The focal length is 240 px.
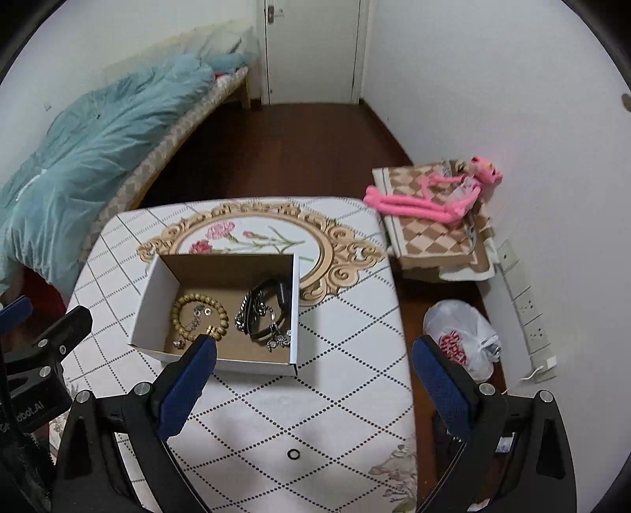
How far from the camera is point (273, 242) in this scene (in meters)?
0.358

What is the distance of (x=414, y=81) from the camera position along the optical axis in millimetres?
921

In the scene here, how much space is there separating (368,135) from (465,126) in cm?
95.5

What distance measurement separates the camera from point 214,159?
129.6cm

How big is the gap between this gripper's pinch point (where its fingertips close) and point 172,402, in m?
0.083

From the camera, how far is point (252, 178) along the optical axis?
3.852ft

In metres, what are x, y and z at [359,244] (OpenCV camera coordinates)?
(0.068, -0.035, 0.358)

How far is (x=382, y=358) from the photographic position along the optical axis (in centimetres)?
26.4

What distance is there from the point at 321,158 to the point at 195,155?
2.714 ft

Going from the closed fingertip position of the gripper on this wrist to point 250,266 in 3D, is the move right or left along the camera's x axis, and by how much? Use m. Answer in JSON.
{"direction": "left", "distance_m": 0.074}

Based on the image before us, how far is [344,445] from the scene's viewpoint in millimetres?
206

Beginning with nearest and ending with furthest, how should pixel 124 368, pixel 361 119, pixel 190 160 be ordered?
pixel 124 368, pixel 190 160, pixel 361 119

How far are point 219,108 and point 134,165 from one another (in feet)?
6.286

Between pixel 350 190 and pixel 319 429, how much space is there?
1079 millimetres

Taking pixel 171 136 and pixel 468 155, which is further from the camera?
pixel 468 155

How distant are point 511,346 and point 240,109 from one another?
2.483 meters

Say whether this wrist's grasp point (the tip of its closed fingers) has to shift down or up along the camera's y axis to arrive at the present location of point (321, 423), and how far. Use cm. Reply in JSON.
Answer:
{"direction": "down", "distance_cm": 12.8}

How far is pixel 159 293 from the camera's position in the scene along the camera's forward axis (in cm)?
25.4

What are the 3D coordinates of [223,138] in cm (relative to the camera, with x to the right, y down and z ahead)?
(-64.3, -91.9, 146.6)

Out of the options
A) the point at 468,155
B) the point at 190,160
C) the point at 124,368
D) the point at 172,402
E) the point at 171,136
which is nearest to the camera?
the point at 172,402

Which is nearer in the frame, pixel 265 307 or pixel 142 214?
pixel 265 307

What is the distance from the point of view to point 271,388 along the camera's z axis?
24.2cm

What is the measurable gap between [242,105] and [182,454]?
239.1 cm

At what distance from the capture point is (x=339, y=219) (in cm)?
38.7

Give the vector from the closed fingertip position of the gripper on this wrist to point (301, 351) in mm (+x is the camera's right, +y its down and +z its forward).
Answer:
(-15, 58, 140)

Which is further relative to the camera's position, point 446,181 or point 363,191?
point 363,191

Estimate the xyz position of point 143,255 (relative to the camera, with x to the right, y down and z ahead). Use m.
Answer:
(-0.289, -0.022, 0.340)
